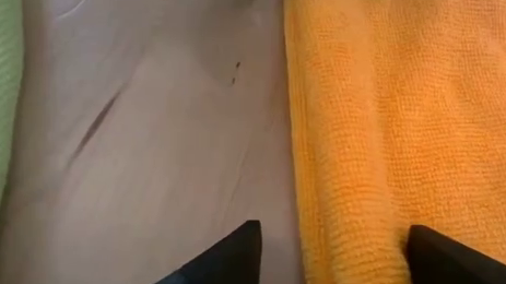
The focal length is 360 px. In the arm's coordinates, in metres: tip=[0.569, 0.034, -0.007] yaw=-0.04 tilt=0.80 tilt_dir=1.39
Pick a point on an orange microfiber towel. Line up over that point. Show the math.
Orange microfiber towel: at (470, 94)
Going straight down, the gripper lands at: (334, 250)
Offset right in the image ≈ 0.052 m
Offset up in the image ≈ 0.059 m
Image right, in the arm's axes = (cos(yaw), sin(yaw)) = (cos(-0.04), sin(-0.04)) = (0.999, -0.040)
Image up, in the arm's axes = (-sin(yaw), cos(yaw)) = (0.040, 0.999)
Move = offset right × image right + offset up × image up = 0.052 × (0.999, -0.040) + 0.059 × (0.040, 0.999) = (0.054, 0.057) m
Target = tip + move = (0.569, 0.034) + (0.054, 0.057) = (0.623, 0.091) m
Distance to move = √(0.054² + 0.057²) = 0.079 m
Lined up already (within 0.02 m)? 0.079 ≥ 0.02, so no
